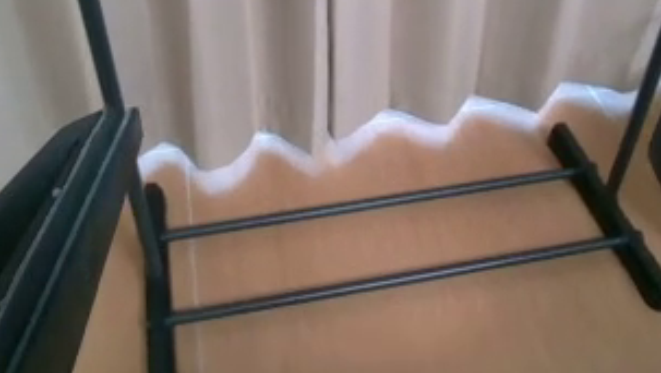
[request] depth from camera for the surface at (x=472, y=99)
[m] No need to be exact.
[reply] Looks like 1.42 metres.
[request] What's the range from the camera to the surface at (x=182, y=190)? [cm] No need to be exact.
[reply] 128 centimetres or so.
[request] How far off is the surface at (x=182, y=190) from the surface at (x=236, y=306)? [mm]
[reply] Best guess: 295 millimetres.
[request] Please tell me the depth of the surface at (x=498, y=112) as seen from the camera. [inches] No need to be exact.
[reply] Looks like 56 inches.
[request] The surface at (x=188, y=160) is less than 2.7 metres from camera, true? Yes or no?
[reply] Yes
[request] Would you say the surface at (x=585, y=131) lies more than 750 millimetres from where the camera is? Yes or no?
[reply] Yes
